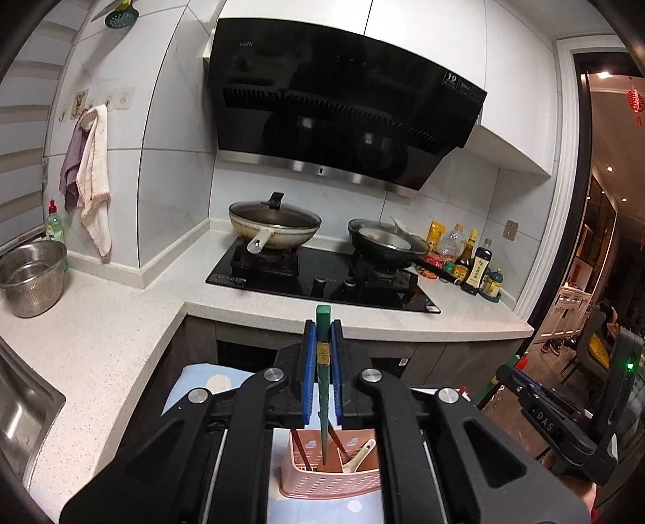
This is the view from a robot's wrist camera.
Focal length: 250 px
### For this image, is the blue dotted cloth at (210, 382) less than 0.2 metres away from the camera? True or false?
False.

### Is the green chopstick at (323, 362) further away from the camera than the white spoon at (358, 458)? True or false?
False.

### Pixel (508, 366) from the green chopstick at (323, 362), distance? In metres, please. Leave out the unit.
0.211

### In terms of distance from the camera, by what margin does pixel (510, 122) exceed pixel (508, 366)? In metres, please. Leave out the unit.
0.430

### For this image, determine the depth of pixel (323, 96). In metres, please. Leave out the unit.
0.637

### Find the difference in distance from the camera, pixel (416, 367) versus pixel (317, 348). In metres, please. Leave out the unit.
0.625

### Can you measure the white spoon at (358, 458) to the blue dotted cloth at (210, 382)? In metres, please. Leave out the unit.
0.307

